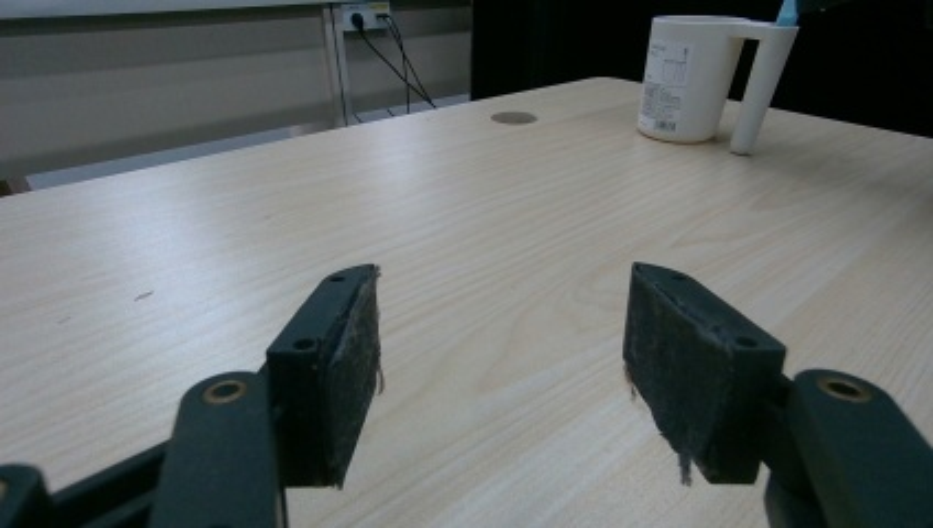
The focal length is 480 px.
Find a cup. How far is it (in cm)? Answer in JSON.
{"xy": [685, 75], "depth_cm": 38.8}
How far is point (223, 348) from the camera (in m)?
0.198
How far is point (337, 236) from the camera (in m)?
0.278
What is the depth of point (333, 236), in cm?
27.8
